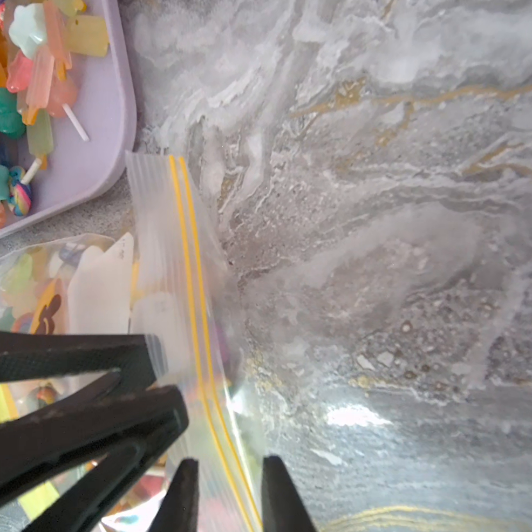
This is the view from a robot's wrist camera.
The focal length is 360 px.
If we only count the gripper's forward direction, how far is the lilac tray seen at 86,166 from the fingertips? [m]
The along-axis distance from the fingertips to the lilac tray seen at 86,166 works out to 0.13m.
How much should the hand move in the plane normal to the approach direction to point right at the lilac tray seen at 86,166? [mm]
To line the gripper up with the lilac tray seen at 86,166 in its own frame, it should move 73mm left and 50mm up.
